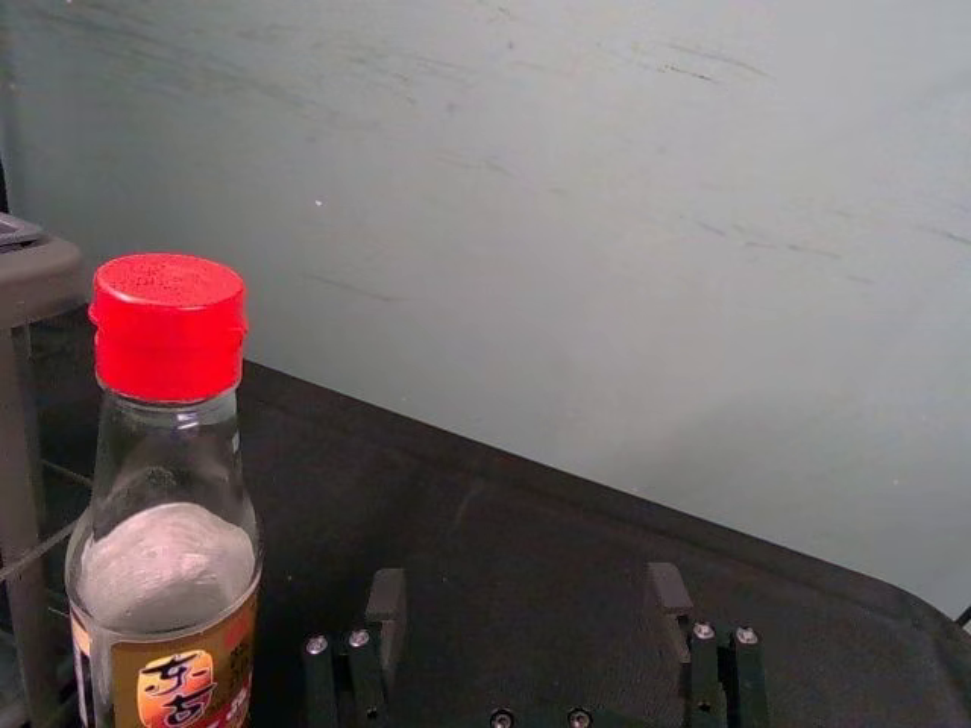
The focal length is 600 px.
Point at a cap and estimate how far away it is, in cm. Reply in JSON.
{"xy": [167, 311], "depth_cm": 12.0}
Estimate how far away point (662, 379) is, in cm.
67.4
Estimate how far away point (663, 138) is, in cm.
57.4
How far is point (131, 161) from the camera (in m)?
0.713
